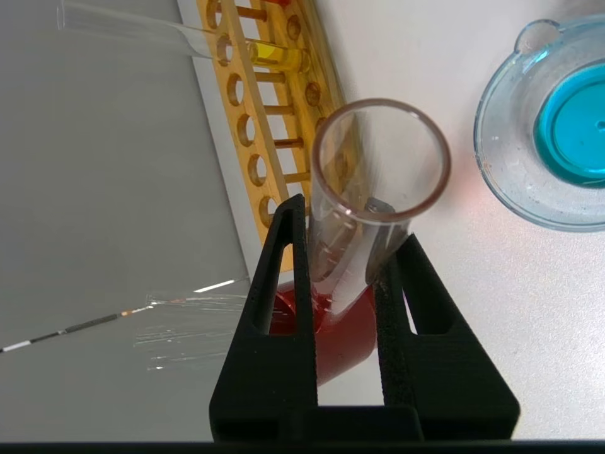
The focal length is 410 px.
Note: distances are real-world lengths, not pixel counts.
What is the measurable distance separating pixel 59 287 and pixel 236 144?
0.23m

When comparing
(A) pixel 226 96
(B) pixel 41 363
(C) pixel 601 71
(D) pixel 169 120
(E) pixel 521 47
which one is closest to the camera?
(C) pixel 601 71

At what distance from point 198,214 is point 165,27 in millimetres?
228

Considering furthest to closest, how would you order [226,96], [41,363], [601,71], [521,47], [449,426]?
[41,363]
[226,96]
[521,47]
[601,71]
[449,426]

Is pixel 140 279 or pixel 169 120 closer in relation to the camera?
pixel 140 279

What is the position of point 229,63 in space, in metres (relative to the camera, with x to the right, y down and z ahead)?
(-0.051, -0.114, 0.283)

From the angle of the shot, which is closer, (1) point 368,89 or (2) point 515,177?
(2) point 515,177

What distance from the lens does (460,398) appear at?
0.07 meters

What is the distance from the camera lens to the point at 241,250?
500mm

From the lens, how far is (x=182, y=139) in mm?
478

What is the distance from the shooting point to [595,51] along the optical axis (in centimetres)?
19.3

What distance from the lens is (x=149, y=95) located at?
0.46 metres

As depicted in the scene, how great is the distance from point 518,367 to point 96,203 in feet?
1.28

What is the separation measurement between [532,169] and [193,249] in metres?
0.35

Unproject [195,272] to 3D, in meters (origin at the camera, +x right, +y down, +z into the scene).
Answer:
(-0.120, 0.051, 0.457)

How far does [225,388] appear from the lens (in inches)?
2.84

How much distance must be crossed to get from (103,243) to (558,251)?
38.4cm

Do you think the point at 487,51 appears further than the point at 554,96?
Yes

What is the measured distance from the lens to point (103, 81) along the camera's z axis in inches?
17.06

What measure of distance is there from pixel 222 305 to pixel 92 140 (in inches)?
8.83

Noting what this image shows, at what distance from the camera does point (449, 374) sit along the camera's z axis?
0.07m

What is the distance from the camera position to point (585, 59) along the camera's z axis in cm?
19.6

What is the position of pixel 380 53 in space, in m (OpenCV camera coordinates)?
(0.056, -0.125, 0.290)
